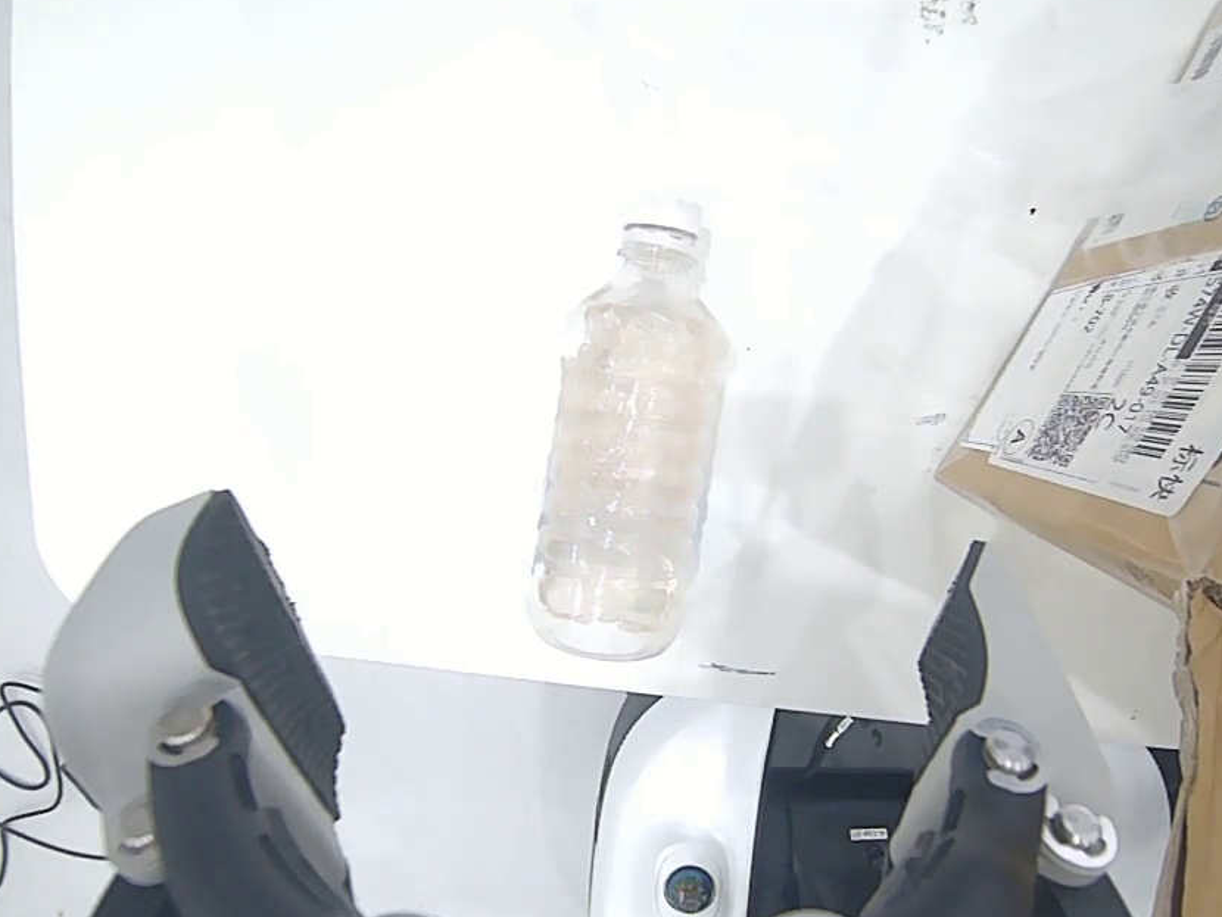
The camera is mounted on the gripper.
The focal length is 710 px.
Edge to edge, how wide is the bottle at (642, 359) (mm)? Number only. 65
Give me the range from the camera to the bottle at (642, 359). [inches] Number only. 10.5
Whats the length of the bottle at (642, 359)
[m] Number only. 0.198
